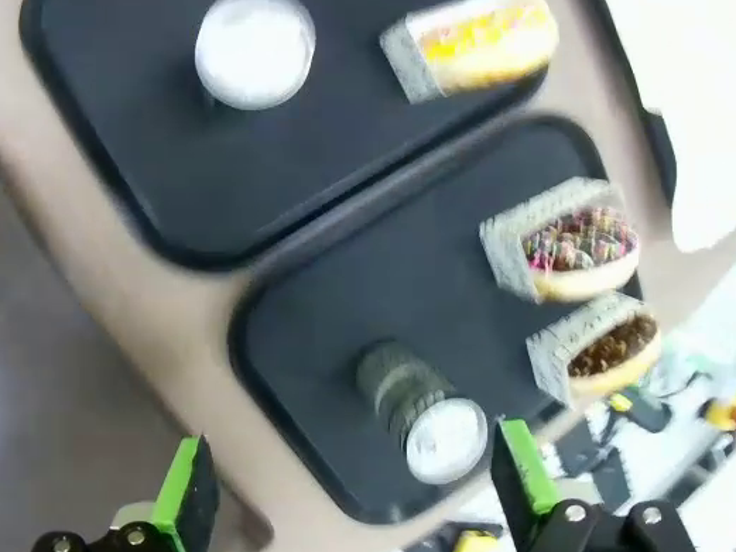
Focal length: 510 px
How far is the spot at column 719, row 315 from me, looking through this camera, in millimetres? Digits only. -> 664
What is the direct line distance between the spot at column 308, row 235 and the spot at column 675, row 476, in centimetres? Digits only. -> 92.0
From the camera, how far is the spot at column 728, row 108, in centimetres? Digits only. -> 39.6
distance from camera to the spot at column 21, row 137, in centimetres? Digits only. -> 27.3
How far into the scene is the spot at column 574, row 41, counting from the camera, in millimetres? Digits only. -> 378
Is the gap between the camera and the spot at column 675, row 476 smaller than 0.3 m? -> no
